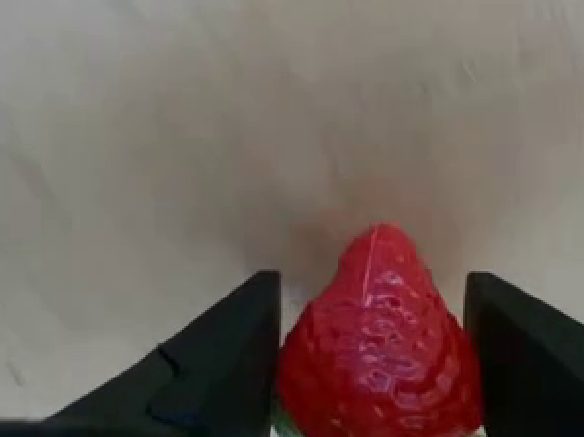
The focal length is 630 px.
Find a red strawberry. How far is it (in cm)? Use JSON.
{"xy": [377, 369], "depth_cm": 8.4}
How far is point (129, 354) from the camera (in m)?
0.12
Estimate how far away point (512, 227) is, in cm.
11.1
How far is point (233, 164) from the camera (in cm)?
10.7
